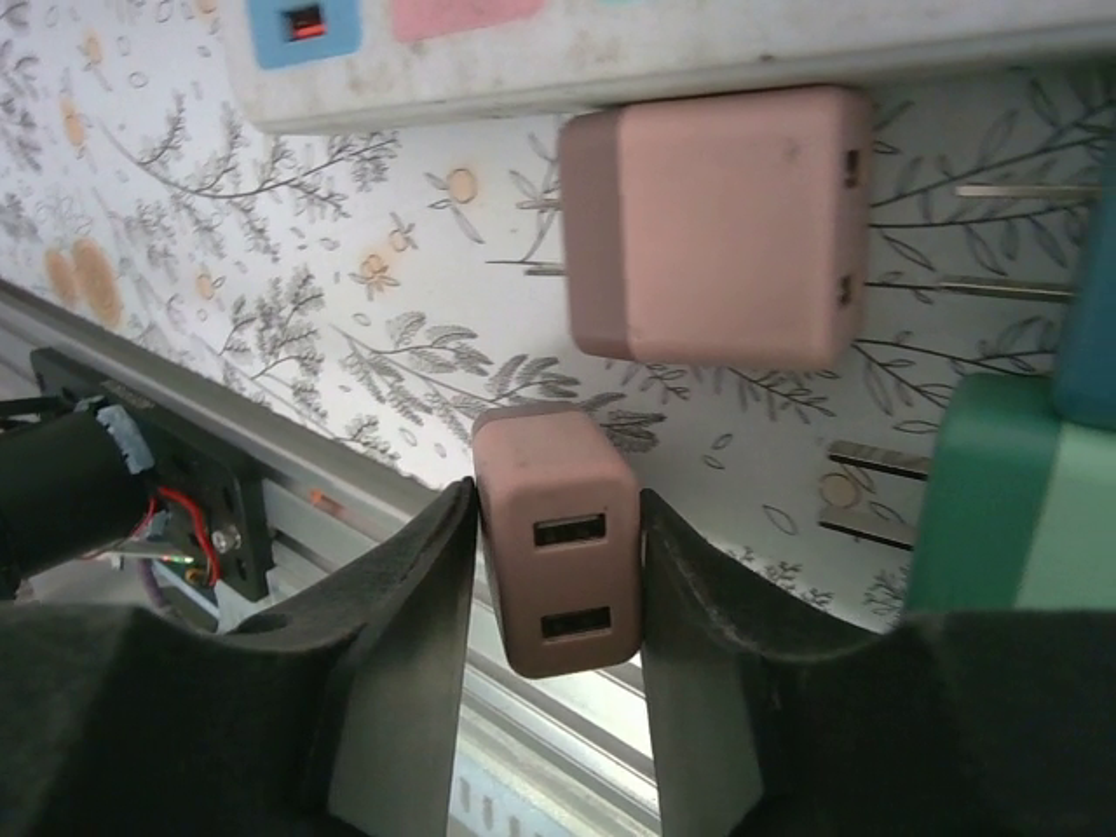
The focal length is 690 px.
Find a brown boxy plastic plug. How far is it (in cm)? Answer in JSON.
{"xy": [560, 492], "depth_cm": 11.9}
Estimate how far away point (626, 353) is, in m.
0.118
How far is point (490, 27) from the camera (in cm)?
10.8
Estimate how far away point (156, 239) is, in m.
0.259
